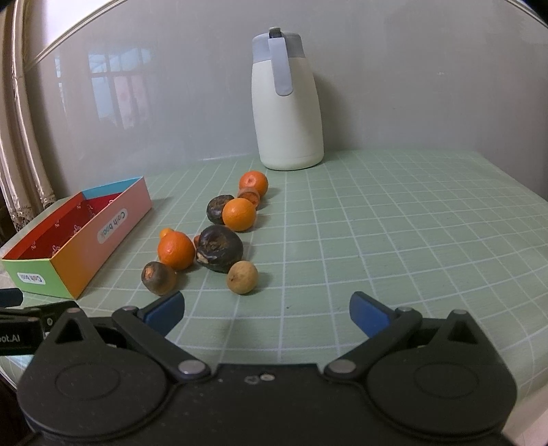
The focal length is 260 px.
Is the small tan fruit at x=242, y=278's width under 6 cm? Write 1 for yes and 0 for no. 1
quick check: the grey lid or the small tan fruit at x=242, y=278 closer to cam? Looks like the small tan fruit.
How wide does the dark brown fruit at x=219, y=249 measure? 4.3 cm, roughly.
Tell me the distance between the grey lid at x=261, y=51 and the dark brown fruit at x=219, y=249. Roughly 34.7 cm in a straight line.
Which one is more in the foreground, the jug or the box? The box, it seems.
